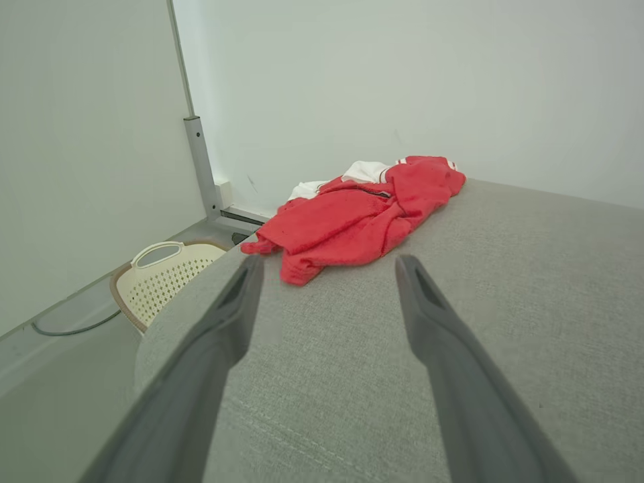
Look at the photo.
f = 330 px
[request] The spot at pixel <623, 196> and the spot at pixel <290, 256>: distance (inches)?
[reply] 24.8 in.
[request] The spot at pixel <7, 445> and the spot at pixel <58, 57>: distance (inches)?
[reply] 28.3 in.
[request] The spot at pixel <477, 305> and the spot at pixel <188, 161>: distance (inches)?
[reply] 34.6 in.
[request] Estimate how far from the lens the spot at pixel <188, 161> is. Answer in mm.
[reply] 922 mm.
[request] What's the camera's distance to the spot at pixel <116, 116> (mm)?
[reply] 726 mm.
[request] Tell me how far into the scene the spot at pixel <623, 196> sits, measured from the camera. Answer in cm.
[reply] 55.6 cm.
